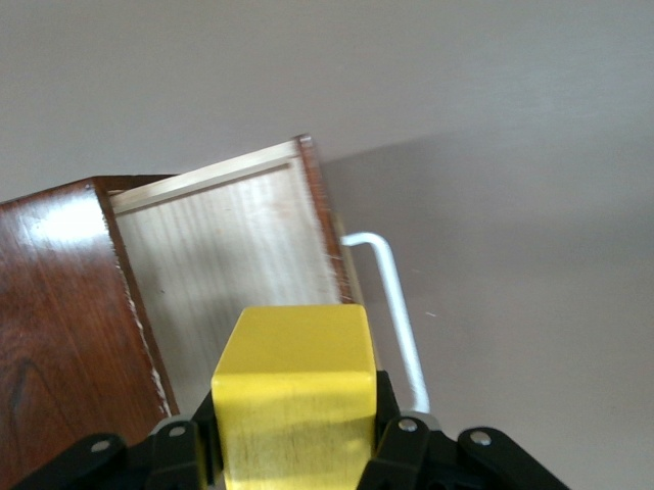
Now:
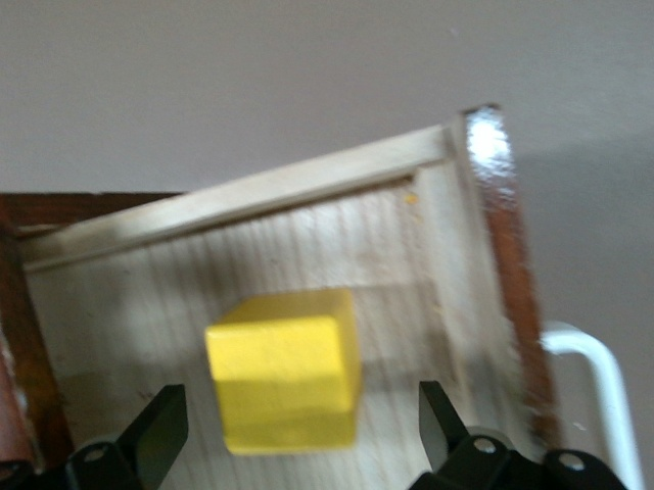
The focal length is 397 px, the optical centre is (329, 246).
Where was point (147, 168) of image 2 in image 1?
[146, 155]
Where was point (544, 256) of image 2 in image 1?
[413, 206]
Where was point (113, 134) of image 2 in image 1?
[119, 131]
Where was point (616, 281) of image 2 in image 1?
[456, 220]
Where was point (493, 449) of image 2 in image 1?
on the gripper
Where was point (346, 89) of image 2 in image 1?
[282, 98]
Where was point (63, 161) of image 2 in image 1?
[82, 151]
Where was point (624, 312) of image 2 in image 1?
[462, 240]
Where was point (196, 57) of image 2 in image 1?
[178, 76]
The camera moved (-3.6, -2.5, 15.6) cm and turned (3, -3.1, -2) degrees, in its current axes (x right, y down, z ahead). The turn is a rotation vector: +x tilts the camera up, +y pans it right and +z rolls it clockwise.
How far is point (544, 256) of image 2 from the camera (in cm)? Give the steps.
Match in image 1: (413, 206)
Lens distortion: small
With the camera's turn undone = (413, 206) rotated by (-3, 3.1, 2) degrees = (436, 230)
Parallax in x = 436 - 544 = -108 px
Pixels from centre = 436 - 329 = 107 px
Depth = (focal length * move right - pixels from centre * move ahead) / parallax = (397 * (-3.6) - 107 * 15.6) / (-108) = (-1429.2 - 1669.2) / (-108) = -3098.4 / (-108) = 28.7 cm
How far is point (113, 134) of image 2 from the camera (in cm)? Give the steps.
Match in image 1: (119, 131)
Lens distortion: small
With the camera's turn undone = (119, 131) rotated by (-3, 3.1, 2) degrees = (152, 149)
Parallax in x = 152 - 113 = 39 px
Pixels from centre = 152 - 329 = -177 px
Depth = (focal length * move right - pixels from centre * move ahead) / parallax = (397 * (-3.6) - (-177) * 15.6) / 39 = (-1429.2 - (-2761.2)) / 39 = 1332 / 39 = 34.2 cm
